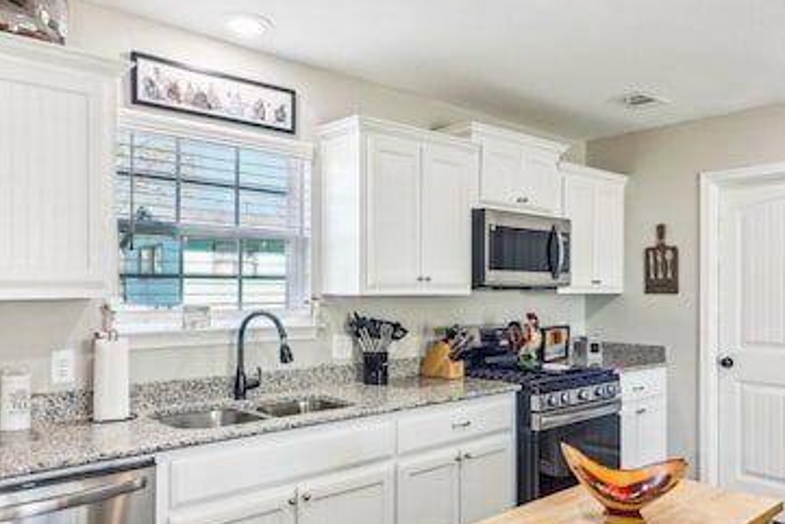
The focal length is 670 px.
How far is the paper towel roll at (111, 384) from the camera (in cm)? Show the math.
Edges: (111, 337), (111, 421)
Real size: about 30.5 cm
Size in pixels = 421 - 337 = 84 px
Distance = focal length * real size / size in pixels = 670 * 30.5 / 84 = 243.3 cm
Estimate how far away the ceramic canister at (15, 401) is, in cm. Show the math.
Edges: (15, 370), (15, 432)
Real size: about 20.7 cm
Size in pixels = 432 - 370 = 62 px
Distance = focal length * real size / size in pixels = 670 * 20.7 / 62 = 223.7 cm
